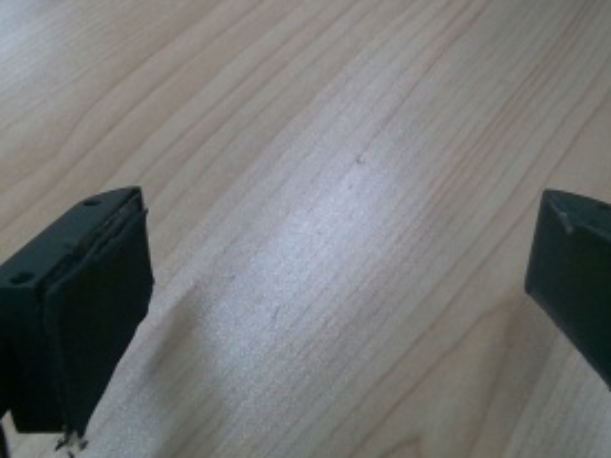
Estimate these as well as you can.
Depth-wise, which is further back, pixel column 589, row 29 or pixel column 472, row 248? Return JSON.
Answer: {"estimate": "pixel column 589, row 29"}
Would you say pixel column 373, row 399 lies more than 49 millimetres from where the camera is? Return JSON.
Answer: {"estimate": true}
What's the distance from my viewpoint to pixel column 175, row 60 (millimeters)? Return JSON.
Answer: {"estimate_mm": 155}
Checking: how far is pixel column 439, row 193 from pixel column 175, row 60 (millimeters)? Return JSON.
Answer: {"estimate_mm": 93}
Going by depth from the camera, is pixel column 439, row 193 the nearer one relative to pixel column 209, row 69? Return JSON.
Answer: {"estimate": true}
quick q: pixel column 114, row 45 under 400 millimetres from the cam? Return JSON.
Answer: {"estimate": true}
